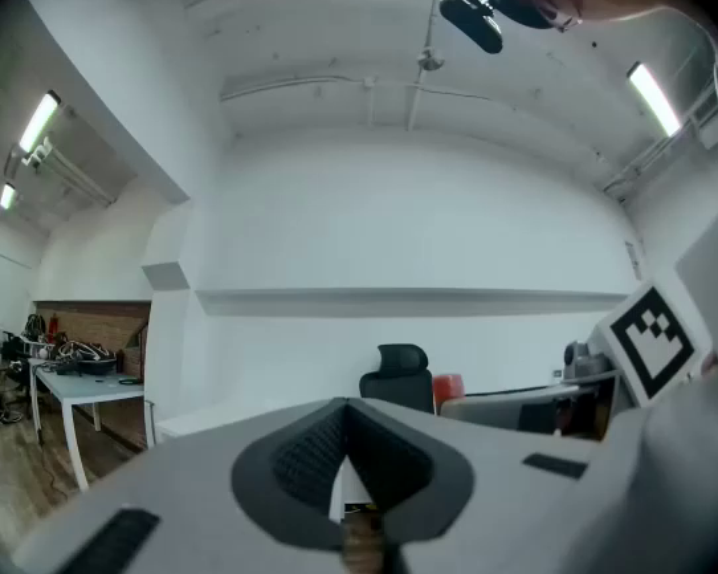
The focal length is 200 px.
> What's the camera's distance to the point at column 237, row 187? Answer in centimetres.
134.2cm.
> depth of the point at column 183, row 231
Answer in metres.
1.024m.
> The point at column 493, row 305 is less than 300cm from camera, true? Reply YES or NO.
YES.
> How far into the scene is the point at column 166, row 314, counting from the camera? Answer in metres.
1.004m.
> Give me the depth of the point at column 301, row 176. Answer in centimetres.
137.2cm.
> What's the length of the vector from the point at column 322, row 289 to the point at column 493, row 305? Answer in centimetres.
119.3cm.
